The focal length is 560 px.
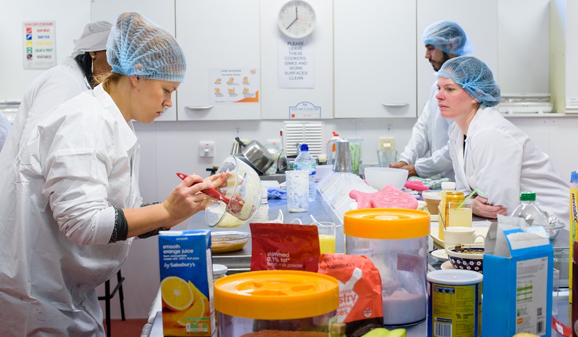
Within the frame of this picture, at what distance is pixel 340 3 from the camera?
4.19 meters

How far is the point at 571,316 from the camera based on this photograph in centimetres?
107

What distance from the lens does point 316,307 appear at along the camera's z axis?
0.90 metres

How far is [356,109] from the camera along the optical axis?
4277 millimetres

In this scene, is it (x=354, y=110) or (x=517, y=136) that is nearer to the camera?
(x=517, y=136)

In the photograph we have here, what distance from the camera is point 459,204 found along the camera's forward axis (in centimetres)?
188

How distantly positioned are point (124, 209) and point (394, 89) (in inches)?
121

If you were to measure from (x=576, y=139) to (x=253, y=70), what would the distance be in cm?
253

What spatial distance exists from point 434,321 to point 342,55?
3.39 m

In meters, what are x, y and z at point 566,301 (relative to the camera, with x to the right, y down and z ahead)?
(0.64, 0.31, 1.30)

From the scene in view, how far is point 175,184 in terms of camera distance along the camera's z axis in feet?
14.3

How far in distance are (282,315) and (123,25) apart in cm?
125

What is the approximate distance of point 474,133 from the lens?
2.63 m

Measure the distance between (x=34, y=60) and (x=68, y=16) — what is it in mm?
431

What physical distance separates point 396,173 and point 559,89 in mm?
2156

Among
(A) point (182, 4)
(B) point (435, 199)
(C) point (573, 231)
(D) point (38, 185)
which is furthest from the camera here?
(A) point (182, 4)

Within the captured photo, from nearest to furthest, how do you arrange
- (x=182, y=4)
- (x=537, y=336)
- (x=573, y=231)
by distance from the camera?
(x=537, y=336), (x=573, y=231), (x=182, y=4)

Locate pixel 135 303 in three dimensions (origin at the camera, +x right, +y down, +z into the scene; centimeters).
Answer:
(-119, 104, 432)

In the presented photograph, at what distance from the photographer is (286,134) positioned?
14.1ft

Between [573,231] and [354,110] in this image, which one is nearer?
[573,231]

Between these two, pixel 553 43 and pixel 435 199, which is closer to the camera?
pixel 435 199

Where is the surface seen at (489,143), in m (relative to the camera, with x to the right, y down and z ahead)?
(0.90, -0.11, 2.51)

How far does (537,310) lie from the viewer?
102cm
